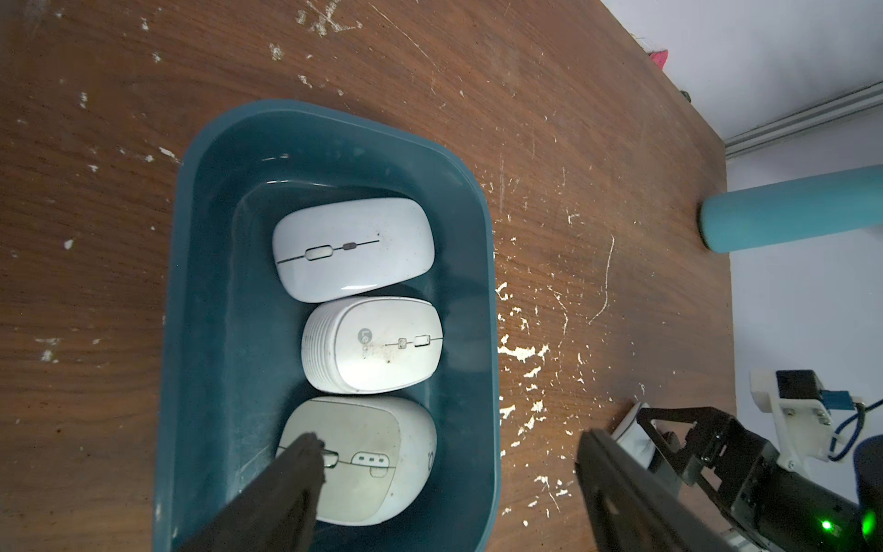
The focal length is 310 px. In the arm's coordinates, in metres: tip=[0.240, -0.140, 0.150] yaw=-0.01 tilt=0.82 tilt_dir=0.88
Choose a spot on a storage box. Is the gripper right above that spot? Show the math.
Storage box: at (490, 286)
Where the gripper would land: (344, 386)
Error right in the image ≈ 0.081 m
Error up in the image ≈ 0.057 m
Image right, in the arm's axes = (cos(yaw), sin(yaw)) = (cos(-0.01), sin(-0.01)) = (1.000, -0.010)
Image up, in the arm's axes = (-sin(yaw), cos(yaw)) = (0.010, 1.000)
Move = error right × image right + error up × image up = 0.081 × (1.000, -0.010) + 0.057 × (0.010, 1.000) = (0.082, 0.056) m
New position = tip + move = (0.240, -0.140) + (0.082, 0.056) = (0.322, -0.084) m
Distance to move = √(0.082² + 0.056²) = 0.099 m
Lined up (within 0.02 m)? 0.099 ≥ 0.02, so no
